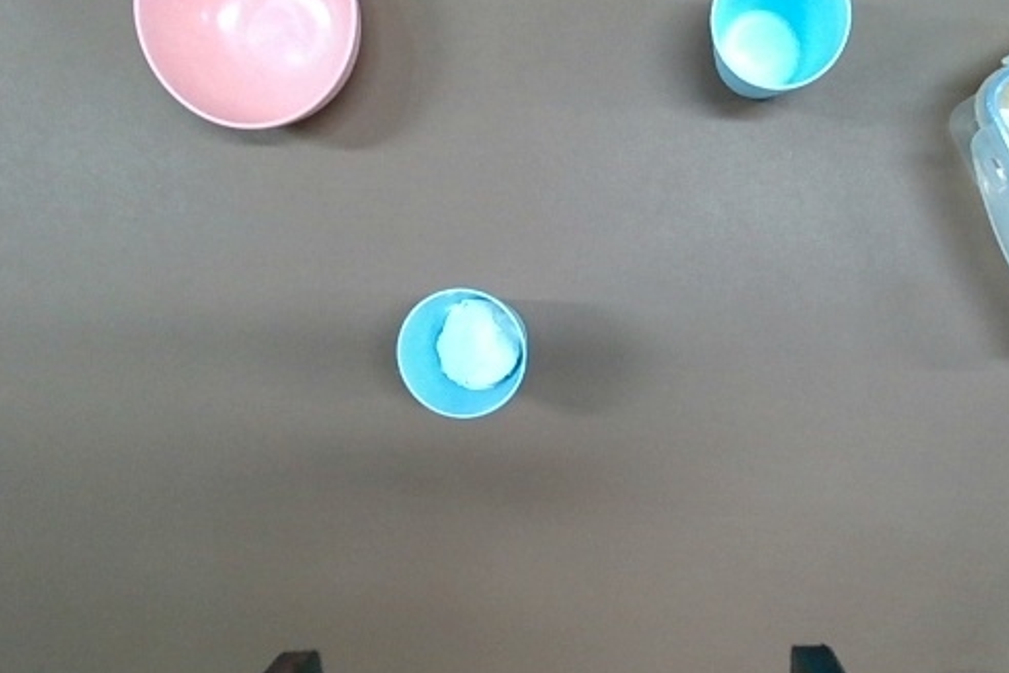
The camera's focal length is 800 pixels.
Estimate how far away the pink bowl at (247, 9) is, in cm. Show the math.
Actual span ≈ 13.5 cm
Opposite edges: (134, 9), (359, 9)
Apparent span = 359 - 134 = 225 px
Depth = focal length × actual span / apparent span = 800 × 13.5 / 225 = 48.0 cm
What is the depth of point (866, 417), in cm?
55.0
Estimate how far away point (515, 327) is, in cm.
51.8
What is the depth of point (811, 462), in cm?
55.6
